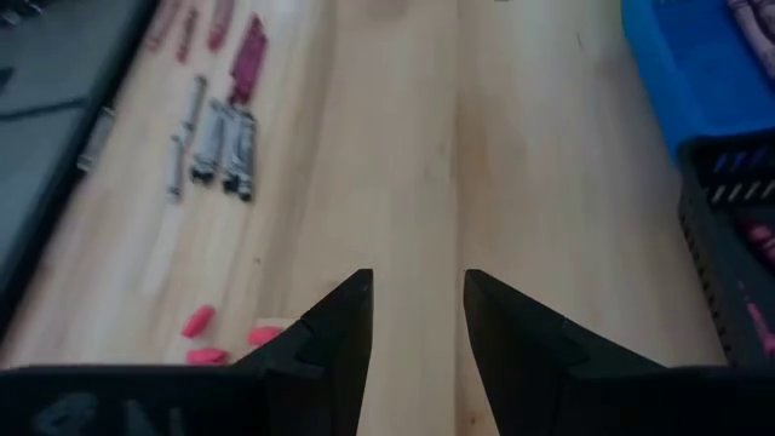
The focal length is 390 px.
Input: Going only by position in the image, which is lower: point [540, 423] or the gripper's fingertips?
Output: Point [540, 423]
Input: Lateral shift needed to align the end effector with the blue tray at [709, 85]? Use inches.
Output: Right 7.1 inches
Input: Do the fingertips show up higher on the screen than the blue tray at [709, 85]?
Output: No
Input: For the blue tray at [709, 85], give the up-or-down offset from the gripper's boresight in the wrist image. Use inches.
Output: Up 2.1 inches
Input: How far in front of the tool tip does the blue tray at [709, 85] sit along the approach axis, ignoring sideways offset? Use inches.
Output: 5.9 inches
